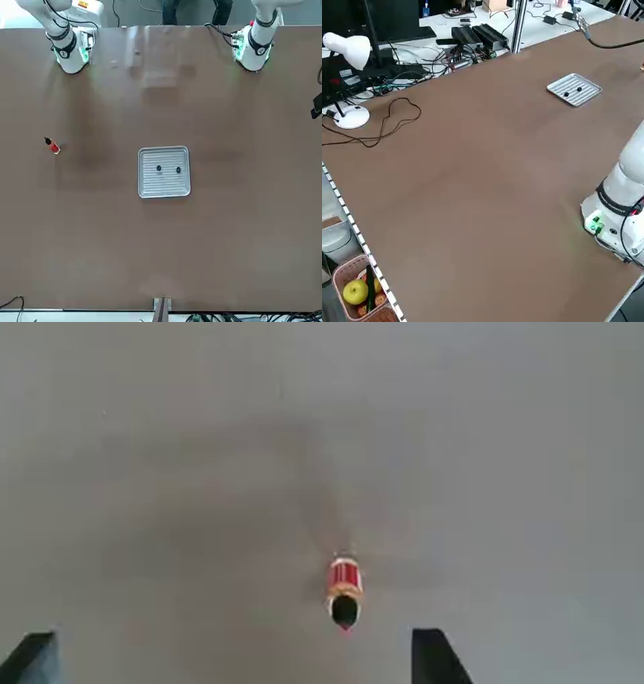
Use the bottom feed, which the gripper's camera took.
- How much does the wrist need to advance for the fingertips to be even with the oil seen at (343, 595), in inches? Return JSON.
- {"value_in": 14}
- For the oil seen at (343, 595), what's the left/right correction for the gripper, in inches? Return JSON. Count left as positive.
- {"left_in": -3}
